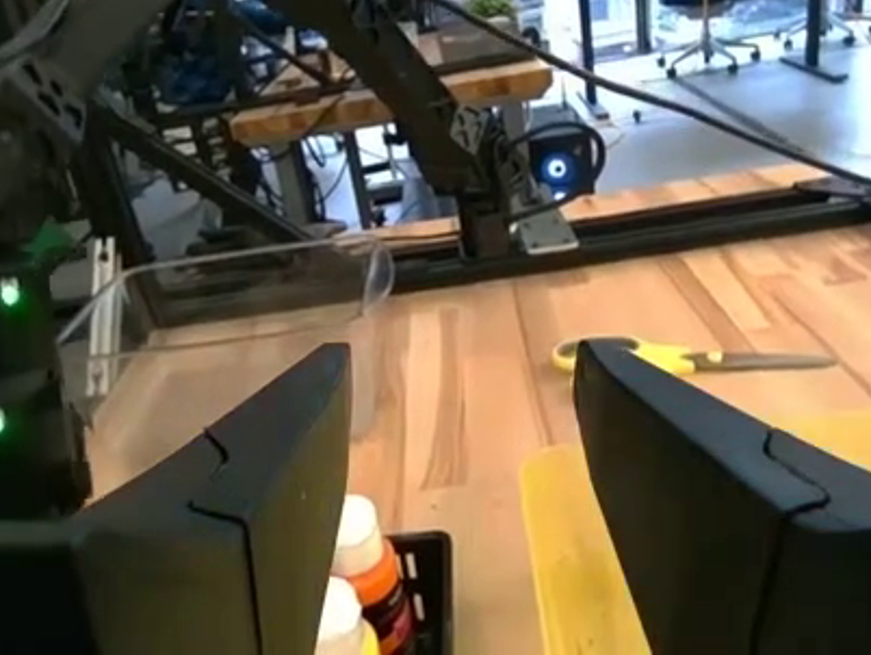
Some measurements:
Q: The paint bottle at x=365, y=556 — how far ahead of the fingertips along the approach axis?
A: 136 mm more.
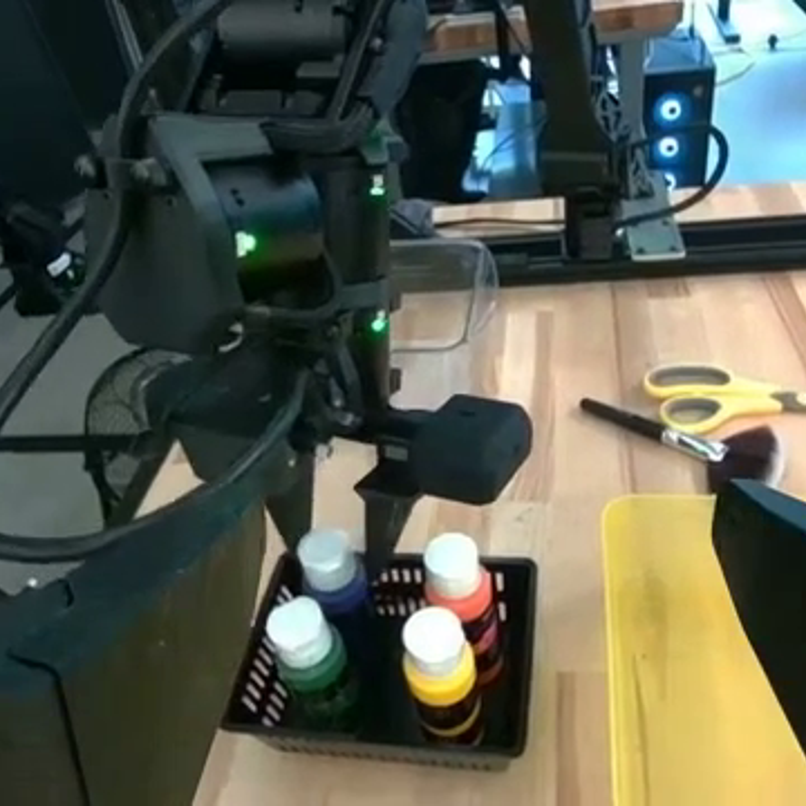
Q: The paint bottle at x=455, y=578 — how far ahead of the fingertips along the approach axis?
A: 210 mm more.
